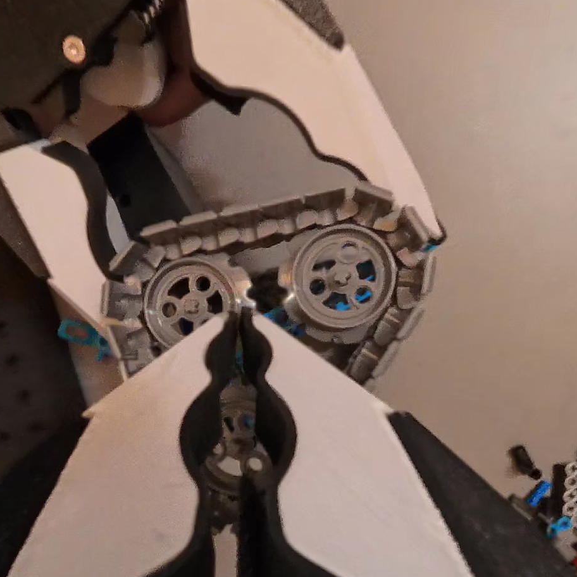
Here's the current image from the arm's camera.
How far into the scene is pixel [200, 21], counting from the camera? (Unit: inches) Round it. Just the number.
6
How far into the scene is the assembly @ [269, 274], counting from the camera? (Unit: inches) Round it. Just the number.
7
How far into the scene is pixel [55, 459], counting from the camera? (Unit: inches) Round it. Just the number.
3
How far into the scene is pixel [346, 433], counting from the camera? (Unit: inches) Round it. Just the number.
4
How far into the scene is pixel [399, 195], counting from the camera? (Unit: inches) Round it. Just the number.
6
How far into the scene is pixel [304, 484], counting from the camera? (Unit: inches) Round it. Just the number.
3
